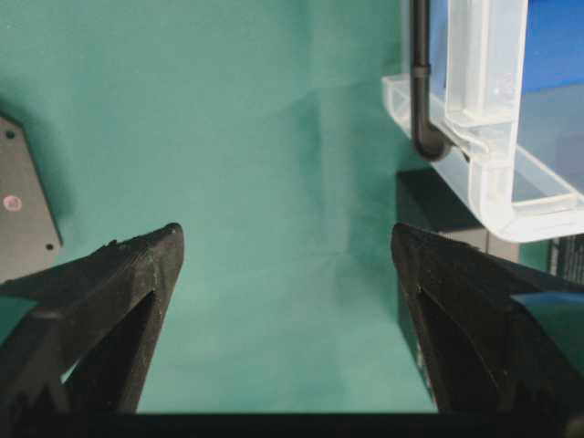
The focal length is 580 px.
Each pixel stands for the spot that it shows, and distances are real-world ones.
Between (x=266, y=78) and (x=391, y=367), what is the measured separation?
10.87 inches

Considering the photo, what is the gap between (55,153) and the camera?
373 mm

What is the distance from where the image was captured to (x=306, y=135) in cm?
39.2

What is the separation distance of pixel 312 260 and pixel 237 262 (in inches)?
2.23

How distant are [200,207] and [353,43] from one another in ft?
0.494

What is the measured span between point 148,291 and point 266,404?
394 mm

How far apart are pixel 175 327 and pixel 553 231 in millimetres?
291

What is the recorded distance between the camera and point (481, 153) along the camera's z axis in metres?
0.241

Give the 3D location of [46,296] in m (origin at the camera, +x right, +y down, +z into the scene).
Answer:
(-0.042, 0.015, 0.104)

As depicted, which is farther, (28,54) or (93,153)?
(93,153)

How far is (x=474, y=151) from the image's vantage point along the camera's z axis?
0.245m

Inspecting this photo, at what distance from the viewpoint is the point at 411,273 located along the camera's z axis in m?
0.146

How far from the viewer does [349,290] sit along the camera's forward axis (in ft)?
1.504

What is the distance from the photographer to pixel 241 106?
0.376 metres

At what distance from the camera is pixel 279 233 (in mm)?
425

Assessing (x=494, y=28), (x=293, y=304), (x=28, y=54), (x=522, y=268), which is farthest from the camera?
(x=293, y=304)

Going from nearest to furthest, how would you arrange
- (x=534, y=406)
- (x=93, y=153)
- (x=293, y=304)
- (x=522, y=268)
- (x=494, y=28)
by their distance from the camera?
(x=534, y=406) → (x=522, y=268) → (x=494, y=28) → (x=93, y=153) → (x=293, y=304)

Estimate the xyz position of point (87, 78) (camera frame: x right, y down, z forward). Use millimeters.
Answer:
(-120, -84, 355)

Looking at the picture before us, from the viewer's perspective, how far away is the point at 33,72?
1.144ft

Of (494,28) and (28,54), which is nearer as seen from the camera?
(494,28)

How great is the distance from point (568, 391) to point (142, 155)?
33.1cm

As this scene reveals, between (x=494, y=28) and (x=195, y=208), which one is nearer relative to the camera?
(x=494, y=28)

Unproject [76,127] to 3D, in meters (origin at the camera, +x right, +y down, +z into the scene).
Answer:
(-0.131, -0.055, 0.367)
